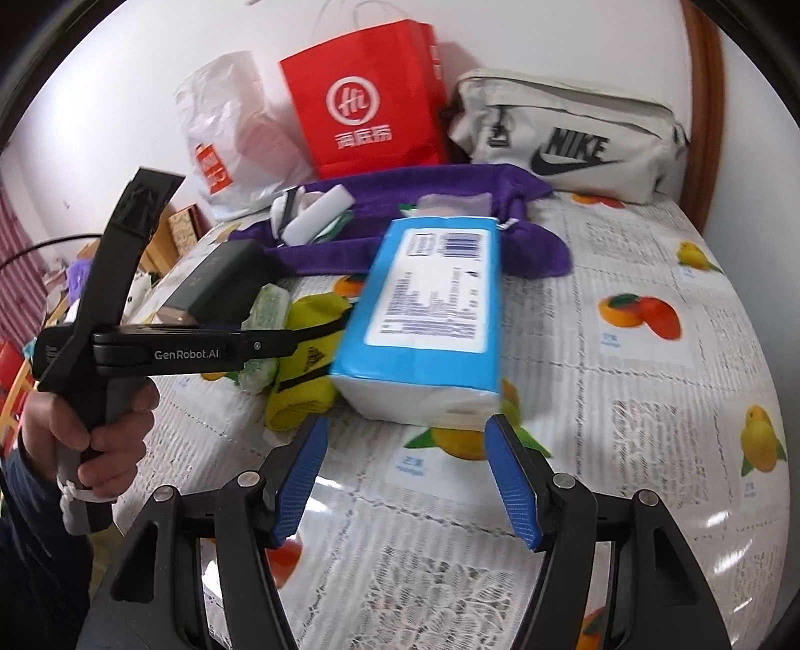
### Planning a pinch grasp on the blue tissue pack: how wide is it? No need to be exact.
3 in

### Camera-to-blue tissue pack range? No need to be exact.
6 in

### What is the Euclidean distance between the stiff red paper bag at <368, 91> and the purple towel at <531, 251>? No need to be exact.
14 in

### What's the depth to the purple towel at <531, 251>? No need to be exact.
10 in

